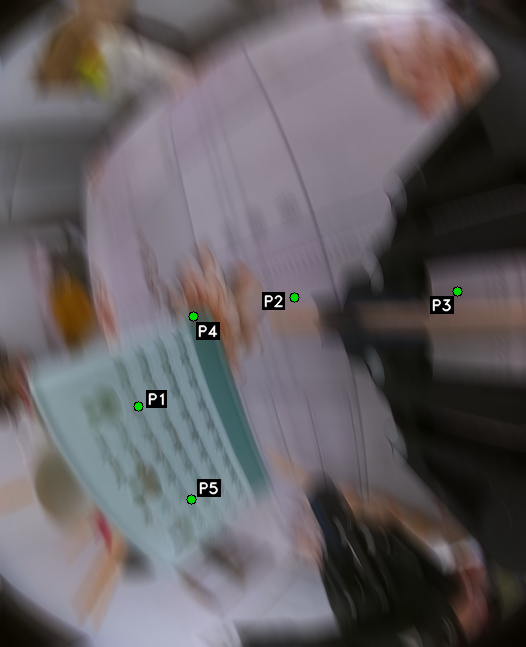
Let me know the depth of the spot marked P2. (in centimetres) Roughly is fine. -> about 15 centimetres
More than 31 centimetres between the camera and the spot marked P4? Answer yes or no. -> no
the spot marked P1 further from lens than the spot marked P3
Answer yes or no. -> yes
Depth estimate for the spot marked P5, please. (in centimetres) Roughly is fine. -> about 15 centimetres
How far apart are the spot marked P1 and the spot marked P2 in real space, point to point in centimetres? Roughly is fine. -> about 12 centimetres
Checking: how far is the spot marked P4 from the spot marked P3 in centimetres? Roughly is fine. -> about 18 centimetres
